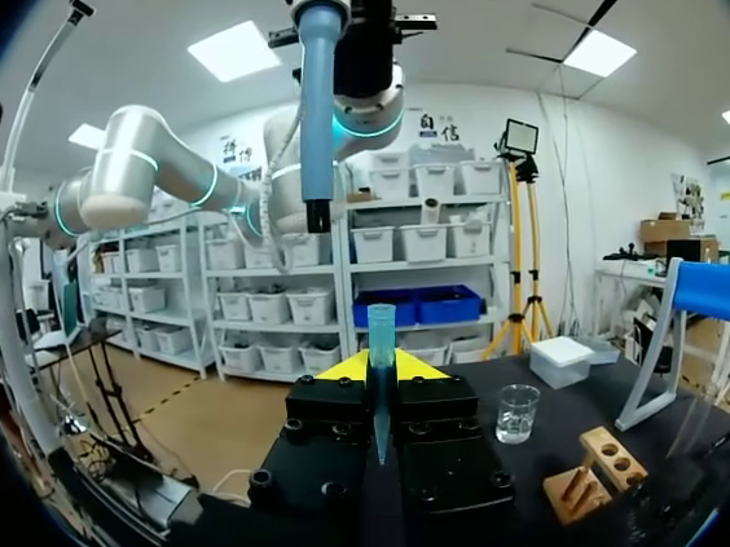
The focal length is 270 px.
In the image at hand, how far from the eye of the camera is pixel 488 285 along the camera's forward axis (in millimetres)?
2207

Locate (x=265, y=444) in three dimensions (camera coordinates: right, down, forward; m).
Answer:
(-0.588, 1.001, 1.292)

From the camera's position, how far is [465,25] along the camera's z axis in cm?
123.4

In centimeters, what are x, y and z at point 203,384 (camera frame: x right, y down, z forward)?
(-140.8, 98.7, 194.0)

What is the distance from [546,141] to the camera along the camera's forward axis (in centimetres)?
199.6

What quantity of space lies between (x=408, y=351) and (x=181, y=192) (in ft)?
5.684

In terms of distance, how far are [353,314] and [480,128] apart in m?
1.968

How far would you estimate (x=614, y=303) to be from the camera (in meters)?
1.897

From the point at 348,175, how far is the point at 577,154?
7.748 feet

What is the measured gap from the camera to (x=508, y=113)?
2.024 metres

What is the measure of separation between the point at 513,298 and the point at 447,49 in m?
1.991

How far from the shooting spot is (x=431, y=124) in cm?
213.9

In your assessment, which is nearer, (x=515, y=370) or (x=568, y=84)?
(x=515, y=370)

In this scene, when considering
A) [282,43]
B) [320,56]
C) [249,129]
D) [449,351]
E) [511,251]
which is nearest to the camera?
[320,56]

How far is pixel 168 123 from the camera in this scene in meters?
2.207

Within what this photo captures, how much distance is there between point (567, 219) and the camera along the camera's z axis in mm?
2010

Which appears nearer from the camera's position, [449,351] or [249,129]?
[449,351]

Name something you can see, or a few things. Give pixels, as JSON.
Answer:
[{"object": "pale blue test tube", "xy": [381, 332]}]
